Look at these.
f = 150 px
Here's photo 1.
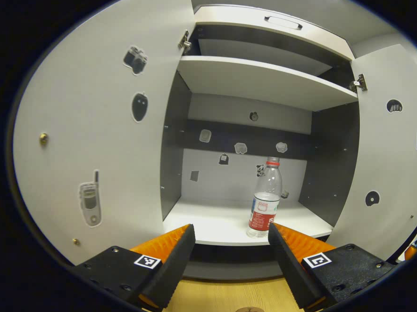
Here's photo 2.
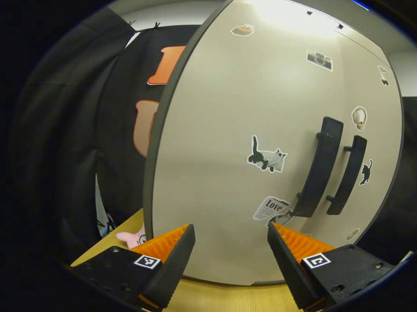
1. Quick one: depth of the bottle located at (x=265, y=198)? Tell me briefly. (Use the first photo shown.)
The bottle located at (x=265, y=198) sits about 288 mm away.
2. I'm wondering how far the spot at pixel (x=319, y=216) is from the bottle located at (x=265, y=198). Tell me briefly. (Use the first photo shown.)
My estimate is 304 mm.
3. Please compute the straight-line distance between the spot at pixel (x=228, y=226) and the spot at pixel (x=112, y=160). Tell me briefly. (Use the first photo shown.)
Around 348 mm, point to point.
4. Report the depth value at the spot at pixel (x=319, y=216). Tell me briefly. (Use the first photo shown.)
That's 375 mm.
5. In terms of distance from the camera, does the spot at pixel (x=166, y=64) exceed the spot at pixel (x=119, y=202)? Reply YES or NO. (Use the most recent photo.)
NO.
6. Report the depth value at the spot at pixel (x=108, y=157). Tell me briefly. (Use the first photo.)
It's about 134 mm away.
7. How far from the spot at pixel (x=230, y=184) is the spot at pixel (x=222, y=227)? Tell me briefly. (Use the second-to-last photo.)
It comes to 236 mm.
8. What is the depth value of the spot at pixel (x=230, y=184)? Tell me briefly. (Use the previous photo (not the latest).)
Roughly 570 mm.
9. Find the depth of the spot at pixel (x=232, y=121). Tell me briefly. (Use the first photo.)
The spot at pixel (x=232, y=121) sits about 540 mm away.
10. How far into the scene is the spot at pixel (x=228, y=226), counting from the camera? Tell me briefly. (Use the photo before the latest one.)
Roughly 369 mm.
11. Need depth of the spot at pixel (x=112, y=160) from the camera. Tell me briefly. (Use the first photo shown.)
Approximately 141 mm.
